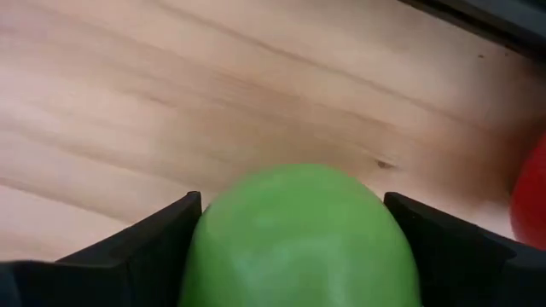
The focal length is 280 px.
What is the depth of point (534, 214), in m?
0.103
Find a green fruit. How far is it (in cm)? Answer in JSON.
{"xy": [300, 246], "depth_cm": 6.8}
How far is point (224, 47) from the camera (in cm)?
11.5
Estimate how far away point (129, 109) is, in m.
0.120
